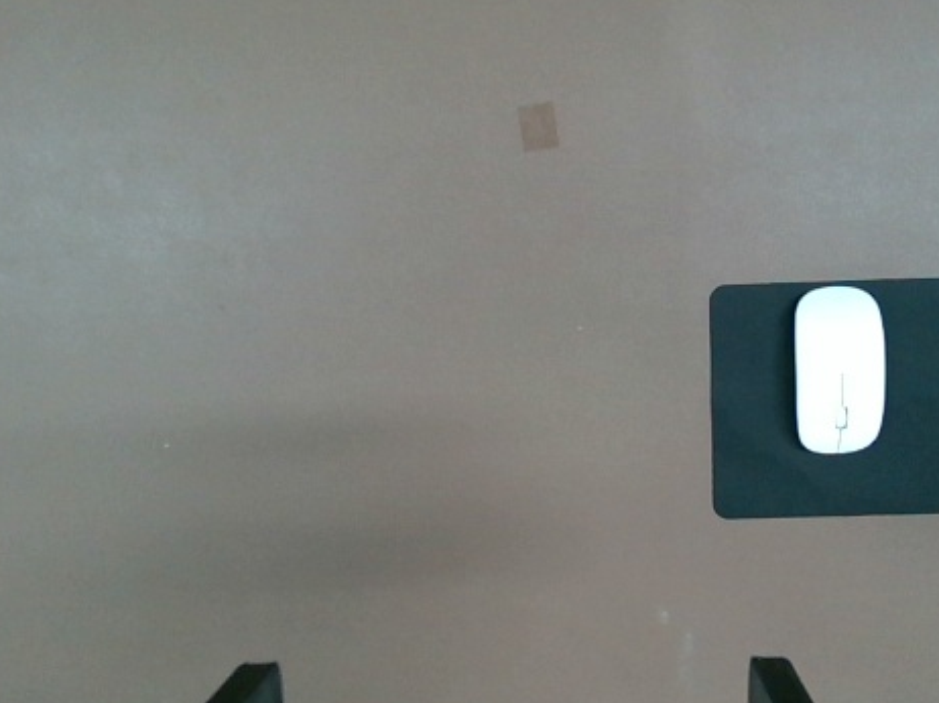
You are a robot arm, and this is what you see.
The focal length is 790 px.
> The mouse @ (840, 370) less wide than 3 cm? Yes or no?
no
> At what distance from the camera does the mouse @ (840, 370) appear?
0.527 m
